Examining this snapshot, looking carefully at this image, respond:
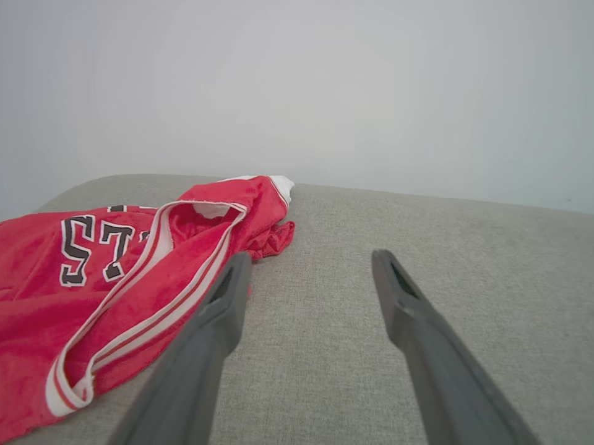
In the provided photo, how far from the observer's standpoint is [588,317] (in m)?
0.246

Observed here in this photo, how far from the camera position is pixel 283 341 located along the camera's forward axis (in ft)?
0.738

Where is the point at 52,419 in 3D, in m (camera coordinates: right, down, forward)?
(-0.134, 0.108, 0.167)

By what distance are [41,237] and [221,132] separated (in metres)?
0.342

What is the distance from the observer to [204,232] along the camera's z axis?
0.261m

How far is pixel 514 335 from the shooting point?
9.08 inches

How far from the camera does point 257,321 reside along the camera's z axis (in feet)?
0.783

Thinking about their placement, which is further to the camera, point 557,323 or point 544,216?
point 544,216

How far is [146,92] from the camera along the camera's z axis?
1.683ft

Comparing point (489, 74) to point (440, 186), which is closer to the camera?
point (489, 74)

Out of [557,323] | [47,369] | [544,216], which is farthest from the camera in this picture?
[544,216]

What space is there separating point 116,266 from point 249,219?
0.354 feet

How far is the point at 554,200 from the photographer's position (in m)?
0.612

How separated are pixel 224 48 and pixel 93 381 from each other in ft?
1.511

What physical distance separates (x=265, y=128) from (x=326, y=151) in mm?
116

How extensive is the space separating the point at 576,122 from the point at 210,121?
0.678 meters

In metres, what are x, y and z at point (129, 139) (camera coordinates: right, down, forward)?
(-0.307, -0.153, 0.564)

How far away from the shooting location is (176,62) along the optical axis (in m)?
0.481

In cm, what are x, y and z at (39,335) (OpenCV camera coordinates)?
(-16.6, 7.3, 20.0)

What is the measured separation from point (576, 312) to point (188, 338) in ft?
1.074

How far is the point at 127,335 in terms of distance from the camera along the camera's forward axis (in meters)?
0.195

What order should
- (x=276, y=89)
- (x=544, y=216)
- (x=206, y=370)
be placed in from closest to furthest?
(x=206, y=370) → (x=544, y=216) → (x=276, y=89)

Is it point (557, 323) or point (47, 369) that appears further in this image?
point (557, 323)
